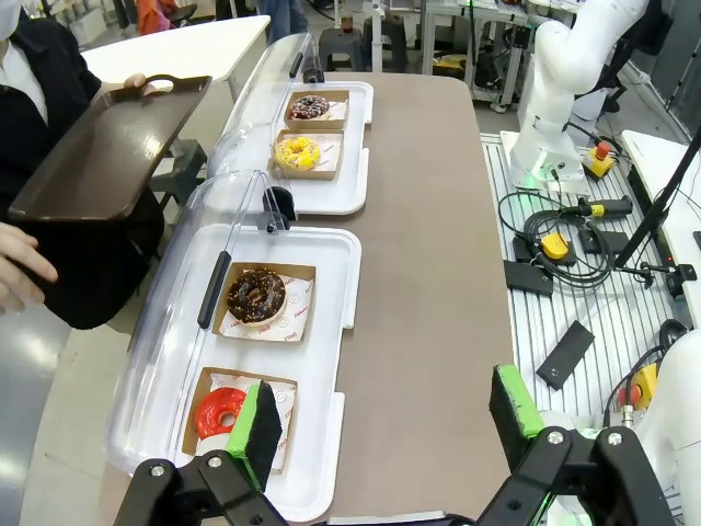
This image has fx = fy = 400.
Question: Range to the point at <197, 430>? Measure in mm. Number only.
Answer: 481

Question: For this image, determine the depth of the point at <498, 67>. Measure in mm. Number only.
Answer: 2317

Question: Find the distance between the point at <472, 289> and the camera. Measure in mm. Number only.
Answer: 626

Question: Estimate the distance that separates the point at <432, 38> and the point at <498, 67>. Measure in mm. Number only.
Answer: 613

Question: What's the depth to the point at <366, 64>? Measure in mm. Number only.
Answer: 2397

